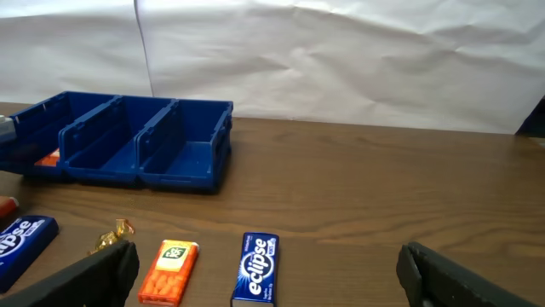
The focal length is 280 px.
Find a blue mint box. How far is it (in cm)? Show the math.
Position in the image: (254, 292)
Edges: (238, 269), (276, 271)
Size in the image = √((276 - 238)² + (271 - 269)²) = 38 px
Physical size ≈ 3.5 cm
Distance = focal length × physical size / size in the image = 280 × 3.5 / 38 = 25.8 cm
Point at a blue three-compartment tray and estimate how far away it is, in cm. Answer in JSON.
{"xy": [108, 136], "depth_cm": 44.0}
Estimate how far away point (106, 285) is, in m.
0.079
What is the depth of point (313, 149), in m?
0.513
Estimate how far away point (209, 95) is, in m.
0.594
